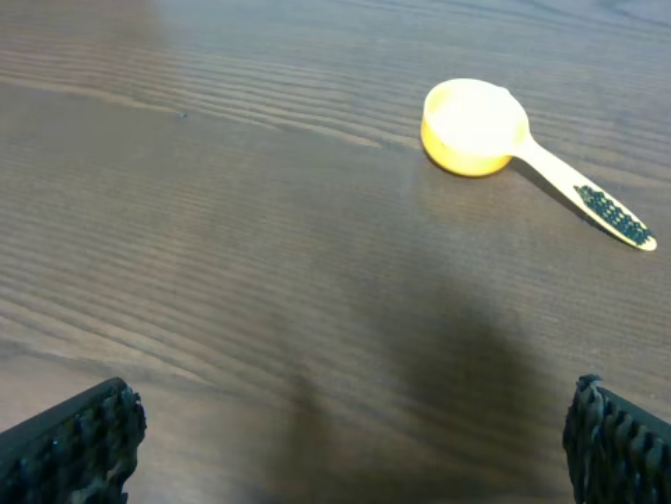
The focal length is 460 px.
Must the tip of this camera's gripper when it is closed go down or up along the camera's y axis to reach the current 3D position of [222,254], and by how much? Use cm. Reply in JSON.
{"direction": "up", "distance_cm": 3.3}

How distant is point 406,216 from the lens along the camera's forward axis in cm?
26.4

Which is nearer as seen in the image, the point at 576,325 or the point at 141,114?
the point at 576,325

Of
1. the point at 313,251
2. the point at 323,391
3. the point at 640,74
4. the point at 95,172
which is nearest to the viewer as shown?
the point at 323,391

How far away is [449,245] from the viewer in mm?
249

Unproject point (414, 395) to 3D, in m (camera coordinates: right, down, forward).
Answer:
(0.035, 0.064, 0.200)

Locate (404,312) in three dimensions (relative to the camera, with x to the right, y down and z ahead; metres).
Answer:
(0.035, 0.030, 0.226)

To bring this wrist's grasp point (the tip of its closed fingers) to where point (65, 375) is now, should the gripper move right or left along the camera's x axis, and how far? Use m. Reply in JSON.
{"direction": "left", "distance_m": 0.132}

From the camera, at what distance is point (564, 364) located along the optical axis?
0.668 ft

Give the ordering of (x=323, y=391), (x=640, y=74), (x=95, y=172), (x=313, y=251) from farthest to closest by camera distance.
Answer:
(x=640, y=74) → (x=95, y=172) → (x=313, y=251) → (x=323, y=391)

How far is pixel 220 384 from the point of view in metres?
0.211

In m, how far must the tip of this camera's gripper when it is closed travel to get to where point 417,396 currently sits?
0.114

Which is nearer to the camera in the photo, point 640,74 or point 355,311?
point 355,311

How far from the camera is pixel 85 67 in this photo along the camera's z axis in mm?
384

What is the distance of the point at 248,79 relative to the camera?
1.179 ft

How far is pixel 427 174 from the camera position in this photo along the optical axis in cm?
28.3

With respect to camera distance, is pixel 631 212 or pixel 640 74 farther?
pixel 640 74

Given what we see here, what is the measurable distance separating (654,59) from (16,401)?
0.477 m

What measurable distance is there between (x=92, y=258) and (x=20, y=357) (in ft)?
0.200

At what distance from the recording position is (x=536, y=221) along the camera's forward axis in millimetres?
255

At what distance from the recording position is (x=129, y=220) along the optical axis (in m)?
0.277

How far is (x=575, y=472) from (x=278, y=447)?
0.131 metres

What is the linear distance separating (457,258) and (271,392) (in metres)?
0.118

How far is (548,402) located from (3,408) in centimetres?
24.6

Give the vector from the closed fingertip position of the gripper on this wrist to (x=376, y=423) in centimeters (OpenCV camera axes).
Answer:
(1.4, 4.0, 10.0)

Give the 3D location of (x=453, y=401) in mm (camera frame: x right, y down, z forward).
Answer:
(52, 66, 197)

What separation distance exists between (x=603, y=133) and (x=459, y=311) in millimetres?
177
